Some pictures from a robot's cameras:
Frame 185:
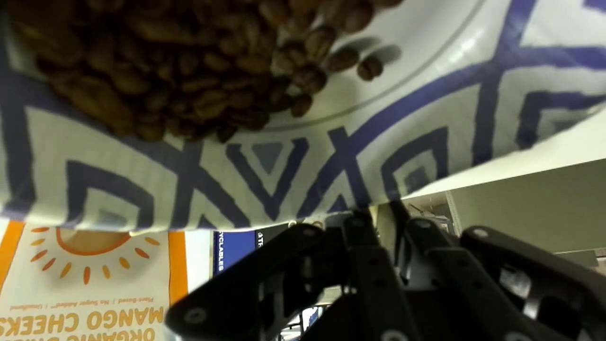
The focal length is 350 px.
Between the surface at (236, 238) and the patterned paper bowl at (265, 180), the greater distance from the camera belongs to the surface at (236, 238).
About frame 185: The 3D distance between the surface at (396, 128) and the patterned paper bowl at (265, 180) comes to 5 centimetres.
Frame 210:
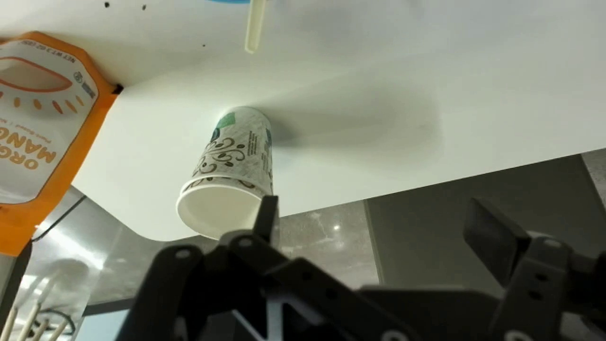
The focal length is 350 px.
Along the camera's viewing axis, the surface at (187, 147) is 43 centimetres out.
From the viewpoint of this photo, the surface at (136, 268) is 229 centimetres away.
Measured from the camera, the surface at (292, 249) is 216 centimetres away.
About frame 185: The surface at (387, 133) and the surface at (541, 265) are 6 centimetres apart.
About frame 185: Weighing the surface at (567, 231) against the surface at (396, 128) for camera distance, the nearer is the surface at (396, 128).
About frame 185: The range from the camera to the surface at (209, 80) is 9 centimetres.
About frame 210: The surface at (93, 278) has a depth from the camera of 241 centimetres.
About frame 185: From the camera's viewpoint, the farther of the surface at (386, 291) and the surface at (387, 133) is the surface at (387, 133).
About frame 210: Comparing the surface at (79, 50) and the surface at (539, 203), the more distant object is the surface at (539, 203).
